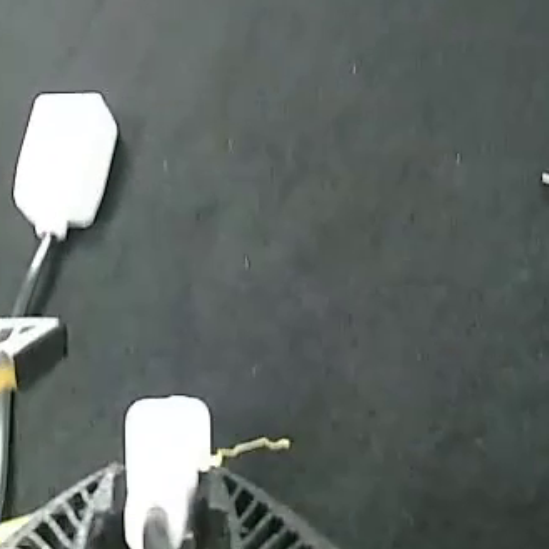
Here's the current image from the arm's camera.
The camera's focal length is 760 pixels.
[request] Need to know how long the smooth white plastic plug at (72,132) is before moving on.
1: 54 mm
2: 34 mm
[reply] 1
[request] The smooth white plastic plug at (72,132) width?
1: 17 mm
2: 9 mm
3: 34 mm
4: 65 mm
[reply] 3
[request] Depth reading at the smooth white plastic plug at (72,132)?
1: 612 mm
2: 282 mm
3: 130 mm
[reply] 2
